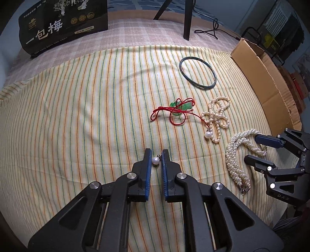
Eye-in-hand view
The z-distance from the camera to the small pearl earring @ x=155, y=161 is 5 inches.
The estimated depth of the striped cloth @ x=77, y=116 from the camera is 5 inches.
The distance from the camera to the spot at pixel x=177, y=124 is 5 inches.
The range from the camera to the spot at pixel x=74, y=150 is 4 inches.
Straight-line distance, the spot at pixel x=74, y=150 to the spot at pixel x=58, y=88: 4 inches.
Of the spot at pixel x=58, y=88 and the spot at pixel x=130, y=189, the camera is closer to the spot at pixel x=130, y=189.
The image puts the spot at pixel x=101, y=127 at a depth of 5 inches.
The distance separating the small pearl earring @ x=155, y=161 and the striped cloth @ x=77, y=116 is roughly 4 inches.
